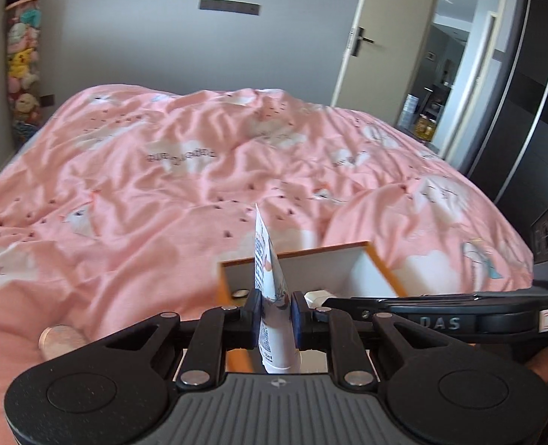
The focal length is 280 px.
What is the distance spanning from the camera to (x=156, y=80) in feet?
5.48

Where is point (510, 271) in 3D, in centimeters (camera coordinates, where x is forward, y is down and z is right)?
(36.2, 8.4, 42.5)

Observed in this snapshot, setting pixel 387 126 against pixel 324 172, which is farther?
pixel 387 126

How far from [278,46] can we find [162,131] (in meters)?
1.59

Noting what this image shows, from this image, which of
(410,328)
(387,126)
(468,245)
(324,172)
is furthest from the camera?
(387,126)

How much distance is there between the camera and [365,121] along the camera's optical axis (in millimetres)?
1175

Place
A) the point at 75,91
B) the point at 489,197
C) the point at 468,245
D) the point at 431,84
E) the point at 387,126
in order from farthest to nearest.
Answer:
the point at 431,84 > the point at 489,197 > the point at 75,91 > the point at 387,126 > the point at 468,245

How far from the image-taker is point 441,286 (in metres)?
0.36

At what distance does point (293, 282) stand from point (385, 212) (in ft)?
0.94

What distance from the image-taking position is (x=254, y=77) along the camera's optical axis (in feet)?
6.20

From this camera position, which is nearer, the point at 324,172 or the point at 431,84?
the point at 324,172

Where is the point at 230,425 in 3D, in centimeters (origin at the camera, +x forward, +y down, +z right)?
(4.3, 3.9, -0.9)

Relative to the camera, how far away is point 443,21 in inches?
136.66

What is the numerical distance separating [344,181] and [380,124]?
2.431ft

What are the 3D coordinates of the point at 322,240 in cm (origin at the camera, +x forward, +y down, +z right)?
(51.5, 3.3, 9.0)

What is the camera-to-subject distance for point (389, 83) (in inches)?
83.03

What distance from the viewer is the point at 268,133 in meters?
0.86

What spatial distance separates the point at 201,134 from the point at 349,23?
6.037 ft

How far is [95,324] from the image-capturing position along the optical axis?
1.000 ft

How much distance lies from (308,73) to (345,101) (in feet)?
1.30

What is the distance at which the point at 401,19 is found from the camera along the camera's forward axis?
5.562 ft

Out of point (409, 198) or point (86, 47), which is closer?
point (409, 198)

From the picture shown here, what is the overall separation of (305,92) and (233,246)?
1.97 m
